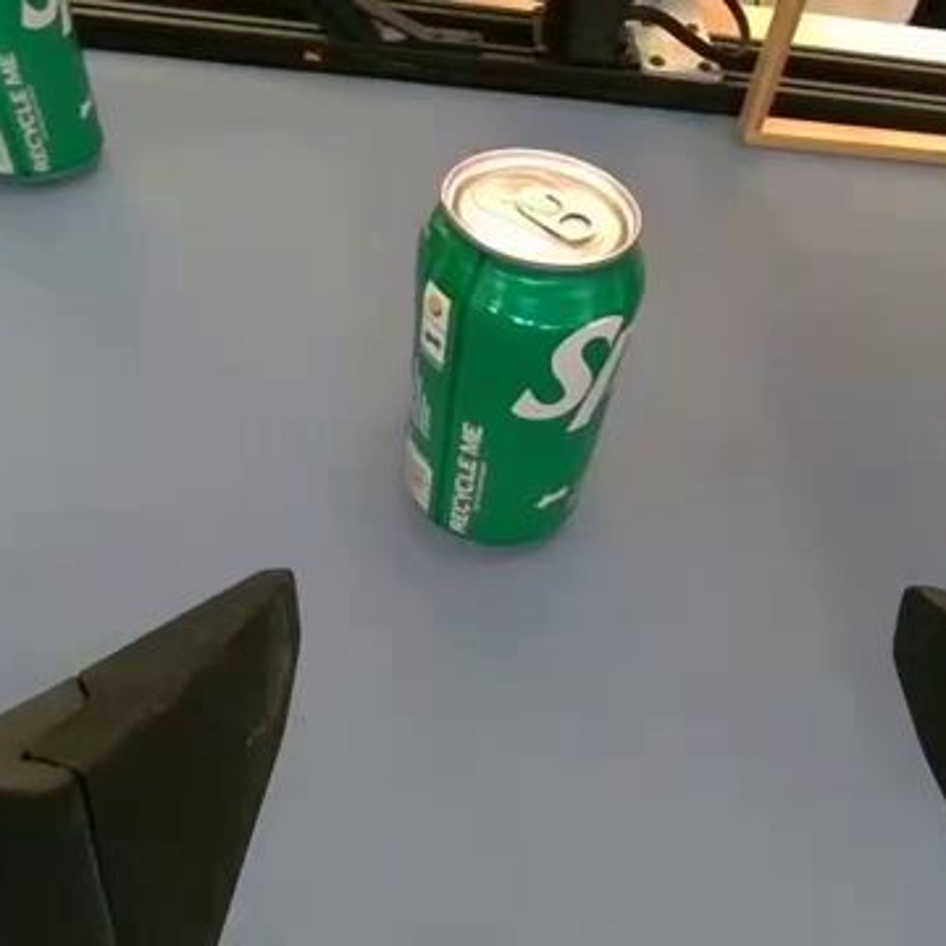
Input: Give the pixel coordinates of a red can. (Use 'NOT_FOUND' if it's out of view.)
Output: NOT_FOUND
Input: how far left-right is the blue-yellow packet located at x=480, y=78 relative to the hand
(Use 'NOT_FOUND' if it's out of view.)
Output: NOT_FOUND
